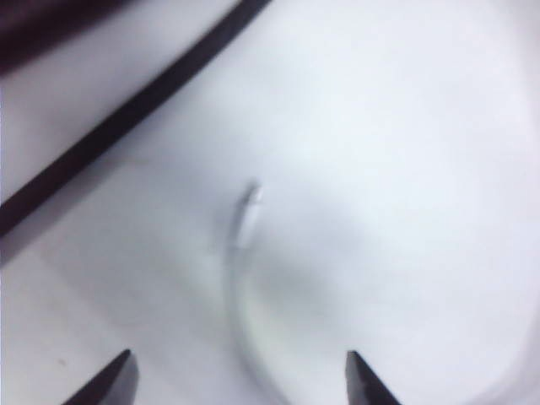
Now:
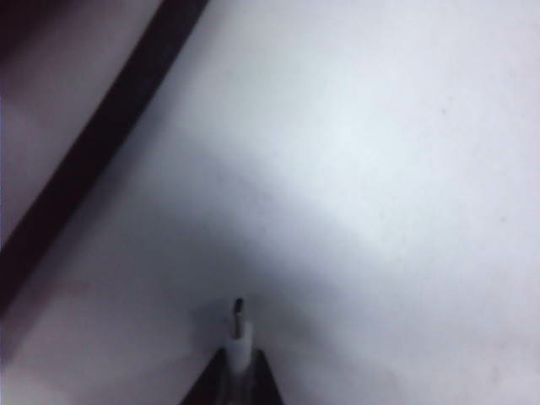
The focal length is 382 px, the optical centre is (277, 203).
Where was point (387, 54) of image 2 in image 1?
[351, 69]
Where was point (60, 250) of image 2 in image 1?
[138, 135]
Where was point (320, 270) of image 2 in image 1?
[296, 183]
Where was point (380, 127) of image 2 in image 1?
[342, 107]
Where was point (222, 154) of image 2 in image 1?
[251, 101]
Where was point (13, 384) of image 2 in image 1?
[75, 219]
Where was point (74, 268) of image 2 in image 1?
[144, 149]
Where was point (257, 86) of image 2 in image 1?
[279, 68]
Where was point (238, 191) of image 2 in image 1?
[256, 125]
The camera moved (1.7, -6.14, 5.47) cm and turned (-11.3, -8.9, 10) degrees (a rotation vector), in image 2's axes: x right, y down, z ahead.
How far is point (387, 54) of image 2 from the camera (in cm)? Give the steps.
Match in image 1: (351, 69)
Lens distortion: small
Corrected for the turn = (351, 69) rotated by (11.3, 8.9, -10) degrees = (390, -50)
Disparity in y = -50 - 54 = -104 px
Pixels from centre = -50 - 203 = -253 px
Depth = (focal length * move down - pixels from centre * move ahead) / disparity = (382 * (-6.14) - (-253) * 5.47) / (-104) = (-2345.48 - (-1383.91)) / (-104) = -961.57 / (-104) = 9.2 cm
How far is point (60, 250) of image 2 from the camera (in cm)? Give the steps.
Match in image 1: (138, 135)
Lens distortion: small
Corrected for the turn = (138, 135) rotated by (11.3, 8.9, -10) degrees = (181, 80)
Disparity in y = 80 - 250 = -170 px
Pixels from centre = 80 - 203 = -123 px
Depth = (focal length * move down - pixels from centre * move ahead) / disparity = (382 * (-6.14) - (-123) * 5.47) / (-170) = (-2345.48 - (-672.81)) / (-170) = -1672.67 / (-170) = 9.8 cm
